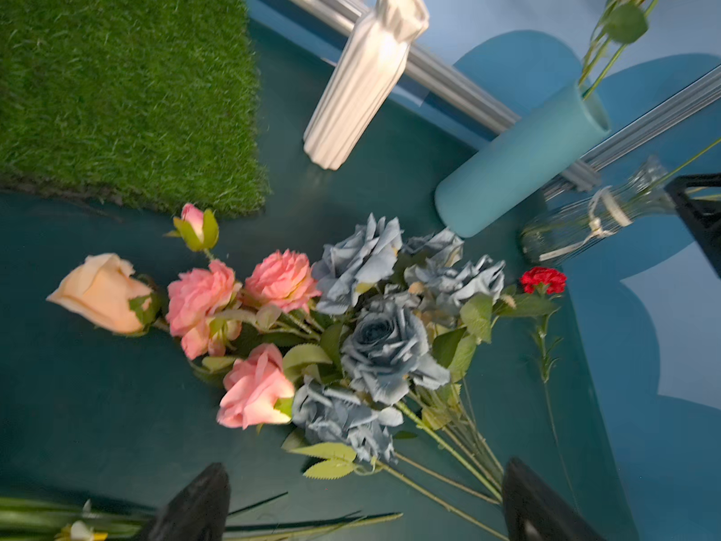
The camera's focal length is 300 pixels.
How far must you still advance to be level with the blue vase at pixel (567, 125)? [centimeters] Estimated 30.7 centimeters.
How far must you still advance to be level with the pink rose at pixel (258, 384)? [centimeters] Estimated 10.5 centimeters.
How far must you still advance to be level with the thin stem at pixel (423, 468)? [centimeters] Estimated 15.3 centimeters.
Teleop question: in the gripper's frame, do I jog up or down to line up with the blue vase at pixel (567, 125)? It's up in the gripper's frame.
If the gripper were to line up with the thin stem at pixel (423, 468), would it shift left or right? Easy: right.
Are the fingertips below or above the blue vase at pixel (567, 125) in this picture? The fingertips appear below the blue vase at pixel (567, 125) in the picture.
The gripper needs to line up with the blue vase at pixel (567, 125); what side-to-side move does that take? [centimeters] About 22.0 centimeters right, I think.
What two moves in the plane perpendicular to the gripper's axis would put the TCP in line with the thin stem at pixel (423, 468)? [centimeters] Go 6.4 centimeters right and 22.3 centimeters down.
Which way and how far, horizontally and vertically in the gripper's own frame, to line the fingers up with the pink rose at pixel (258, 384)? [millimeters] Go 77 millimeters left and 66 millimeters down.
